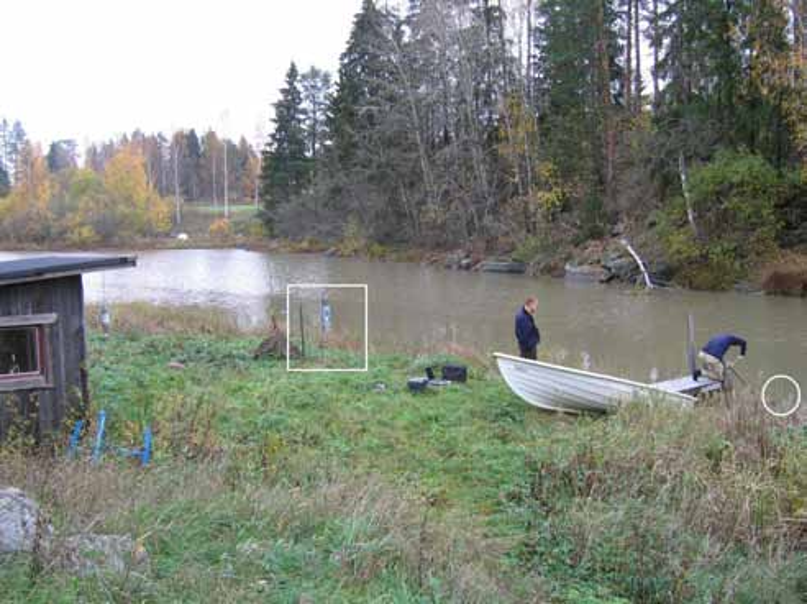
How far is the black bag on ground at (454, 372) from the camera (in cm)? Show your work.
Opposite edges: (441, 373), (467, 373)
True size ≈ 42.2 cm
Size in pixels = 467 − 441 = 26 px
Focal length ≈ 750 px
Depth = focal length × true size / size in pixels = 750 × 42.2 / 26 = 1217.3 cm
